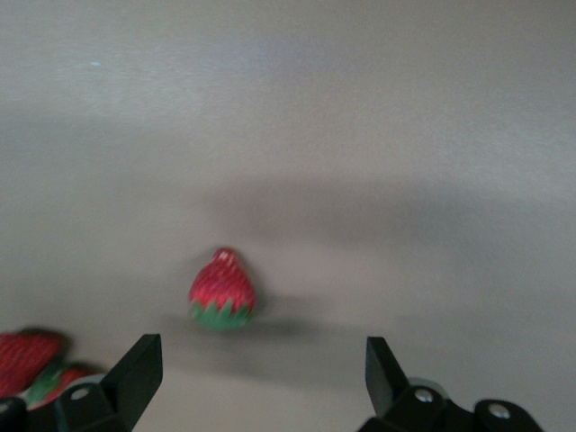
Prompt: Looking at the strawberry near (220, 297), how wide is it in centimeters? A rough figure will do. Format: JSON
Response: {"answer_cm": 3}

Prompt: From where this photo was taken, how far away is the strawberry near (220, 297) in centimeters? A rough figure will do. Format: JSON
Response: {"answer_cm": 15}

